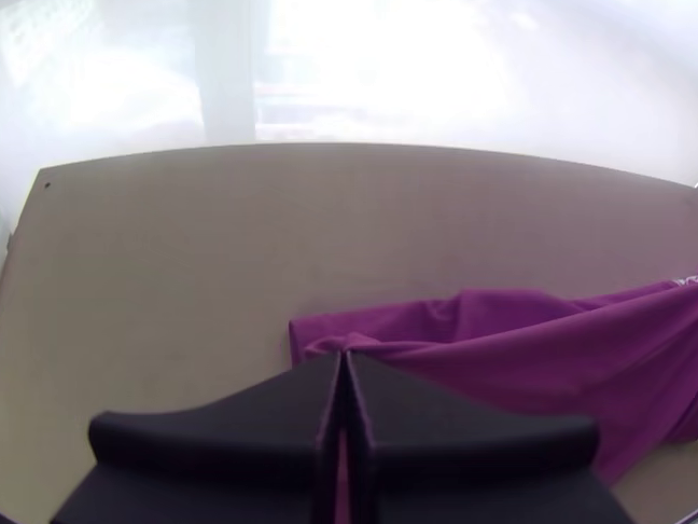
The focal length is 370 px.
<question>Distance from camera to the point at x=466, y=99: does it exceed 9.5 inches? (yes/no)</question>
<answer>yes</answer>
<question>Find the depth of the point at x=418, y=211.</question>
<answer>about 12.1 inches</answer>
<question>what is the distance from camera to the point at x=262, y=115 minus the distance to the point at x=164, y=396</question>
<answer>about 10.7 inches</answer>
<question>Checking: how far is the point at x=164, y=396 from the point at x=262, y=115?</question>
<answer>about 15.6 inches</answer>
